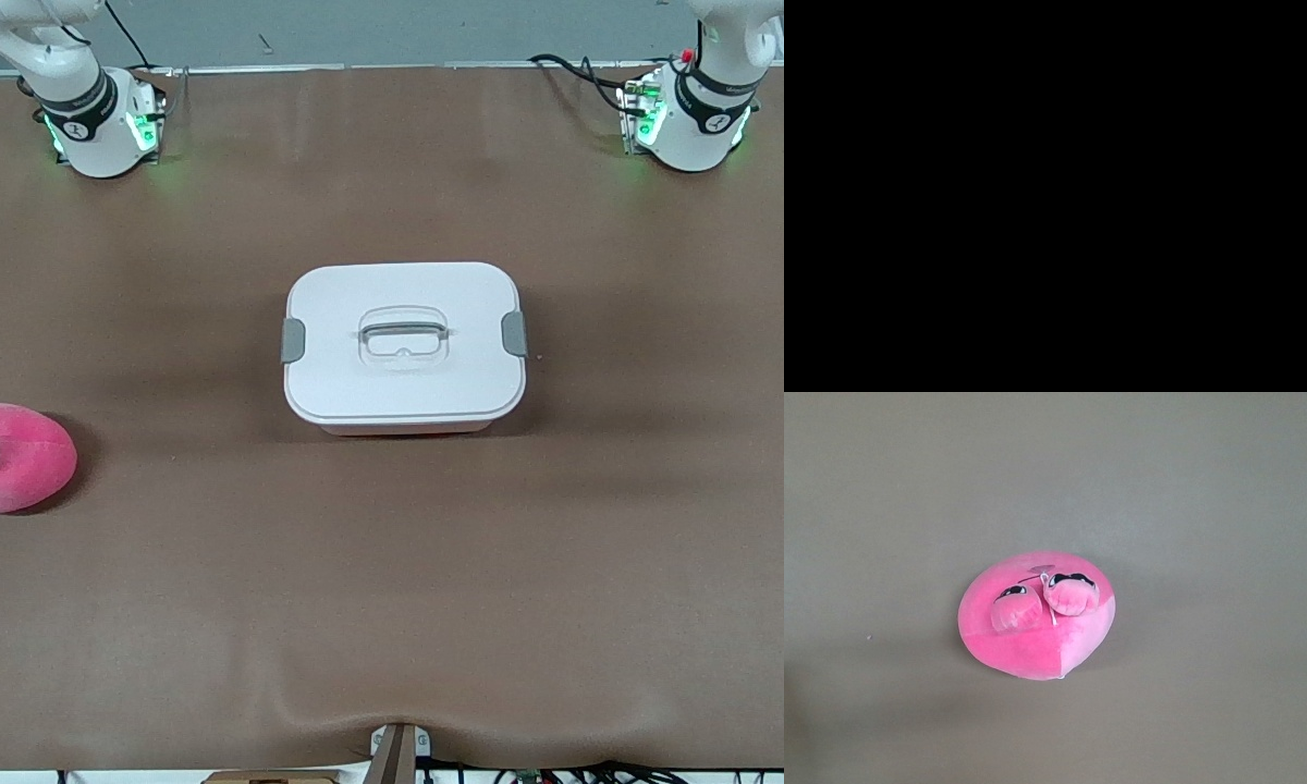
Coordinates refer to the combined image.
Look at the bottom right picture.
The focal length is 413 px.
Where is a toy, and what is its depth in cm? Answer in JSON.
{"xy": [1037, 618], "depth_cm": 38.8}
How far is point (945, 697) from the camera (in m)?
0.593
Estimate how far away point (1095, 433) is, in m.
0.533
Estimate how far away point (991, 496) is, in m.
0.546
